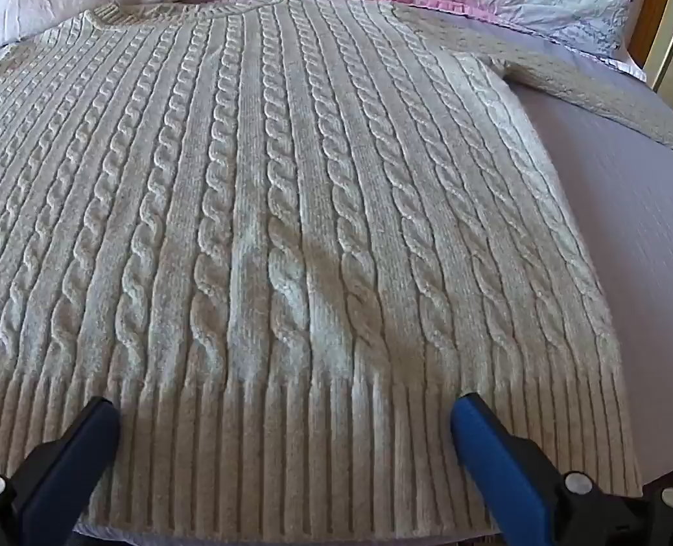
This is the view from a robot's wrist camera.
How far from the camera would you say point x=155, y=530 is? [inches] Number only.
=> 3.2
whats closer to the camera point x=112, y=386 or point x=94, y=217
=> point x=112, y=386
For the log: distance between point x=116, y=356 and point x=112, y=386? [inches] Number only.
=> 0.4
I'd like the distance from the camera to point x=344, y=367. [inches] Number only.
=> 4.6
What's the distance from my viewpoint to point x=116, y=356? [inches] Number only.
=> 4.3
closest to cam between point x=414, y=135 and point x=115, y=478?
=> point x=115, y=478
